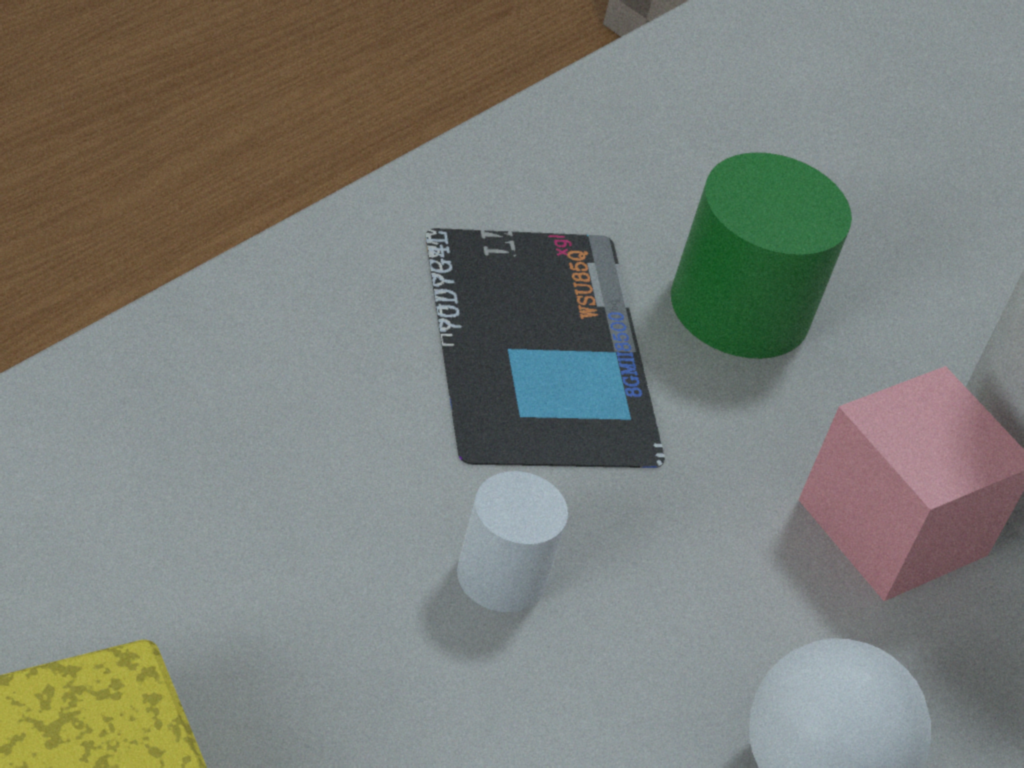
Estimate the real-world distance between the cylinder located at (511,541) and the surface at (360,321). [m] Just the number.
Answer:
0.101
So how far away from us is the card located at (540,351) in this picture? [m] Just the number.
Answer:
0.555
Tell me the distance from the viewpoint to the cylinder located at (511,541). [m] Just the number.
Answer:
0.475
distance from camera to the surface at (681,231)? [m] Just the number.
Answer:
0.600
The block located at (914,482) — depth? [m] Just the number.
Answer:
0.497
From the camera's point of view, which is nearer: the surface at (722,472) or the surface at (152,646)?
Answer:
surface at (152,646)
